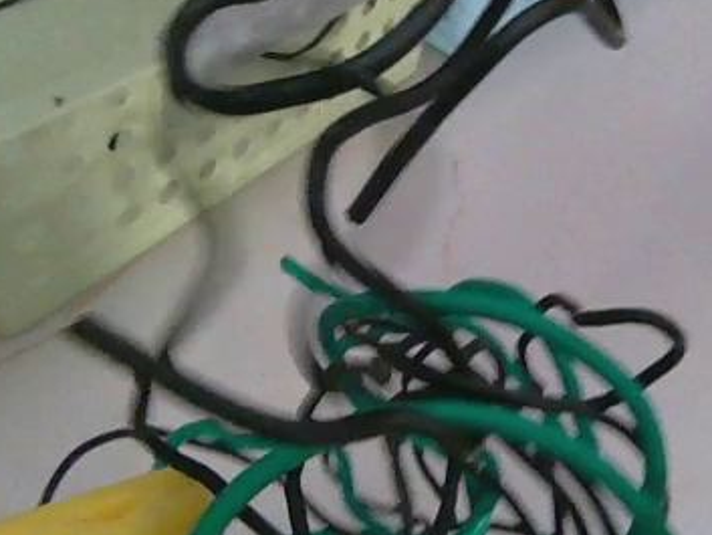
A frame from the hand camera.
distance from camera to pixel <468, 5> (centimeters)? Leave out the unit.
31.5
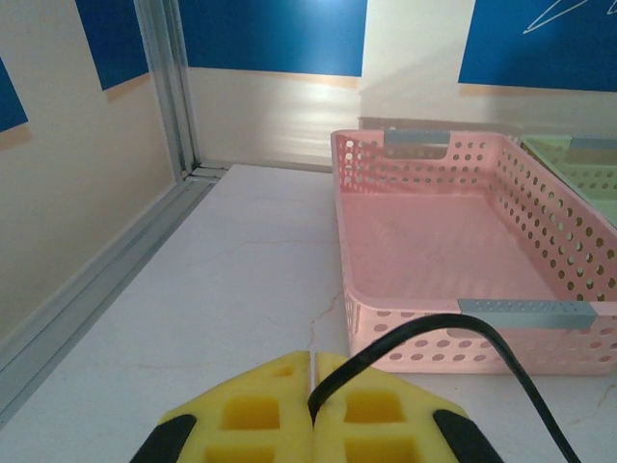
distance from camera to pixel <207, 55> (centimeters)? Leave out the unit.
52.8
